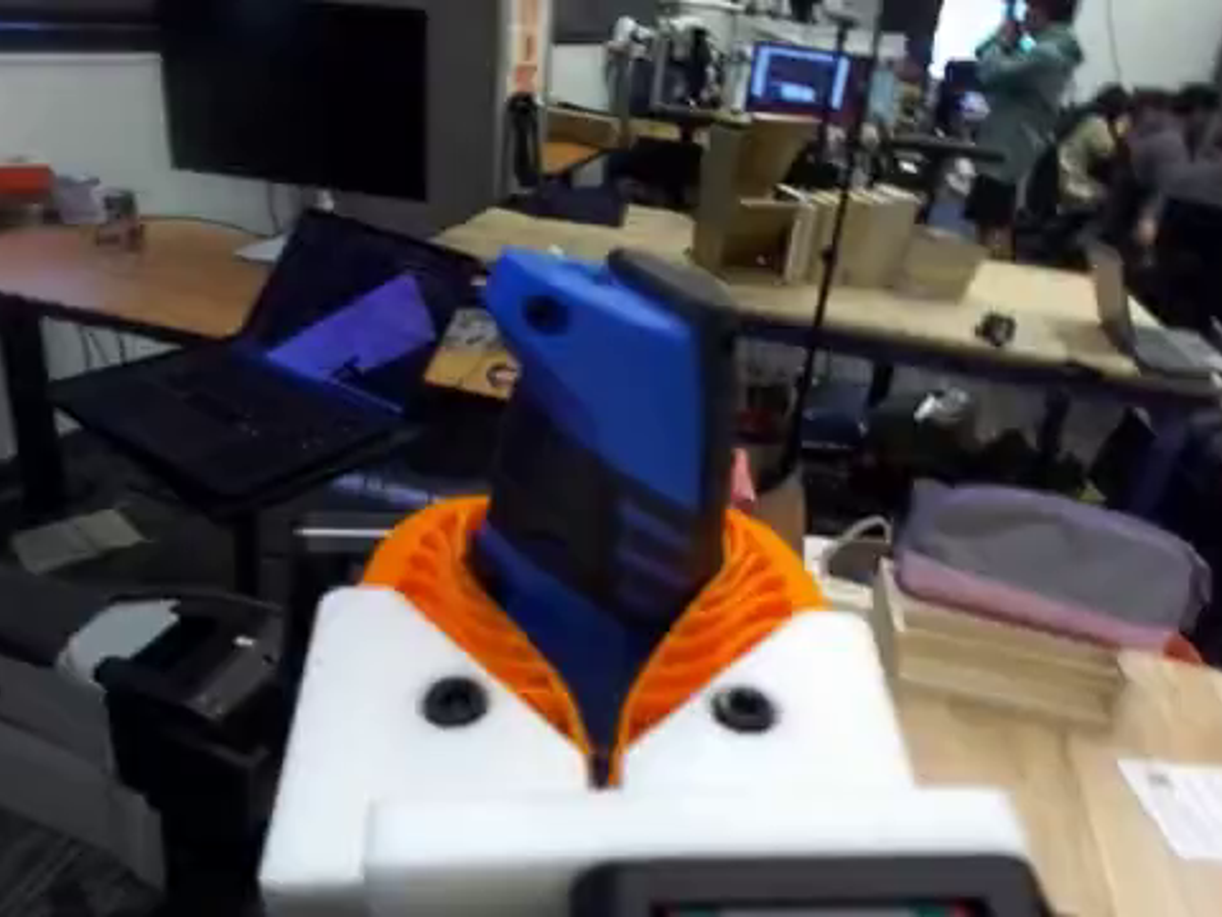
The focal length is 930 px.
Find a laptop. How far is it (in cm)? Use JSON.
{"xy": [248, 411], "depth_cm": 97.3}
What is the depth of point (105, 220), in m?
1.90
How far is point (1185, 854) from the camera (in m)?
0.63
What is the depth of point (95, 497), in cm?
223.5
